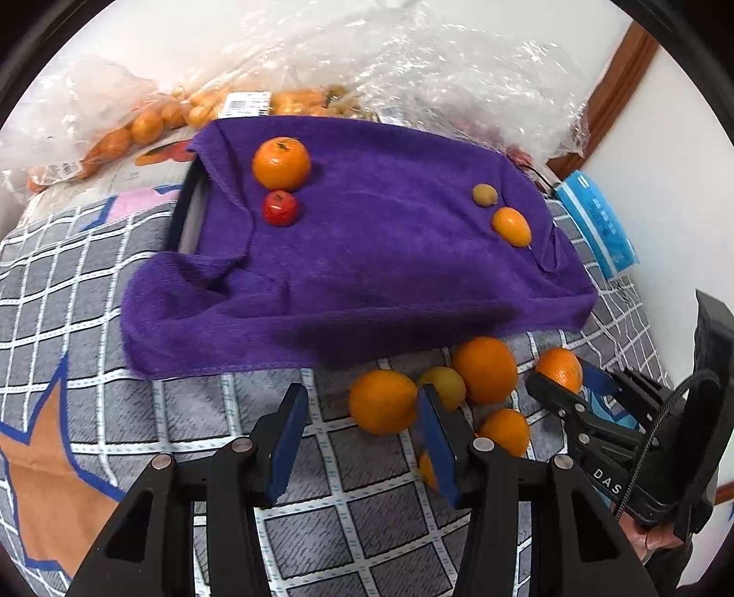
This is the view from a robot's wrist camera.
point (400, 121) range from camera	25.4 cm
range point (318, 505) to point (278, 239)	15.6 cm
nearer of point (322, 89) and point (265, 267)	point (265, 267)
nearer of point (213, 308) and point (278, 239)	point (213, 308)
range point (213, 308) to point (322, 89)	29.2 cm
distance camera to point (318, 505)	11.4 cm
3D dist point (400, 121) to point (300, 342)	27.2 cm
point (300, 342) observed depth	12.2 cm
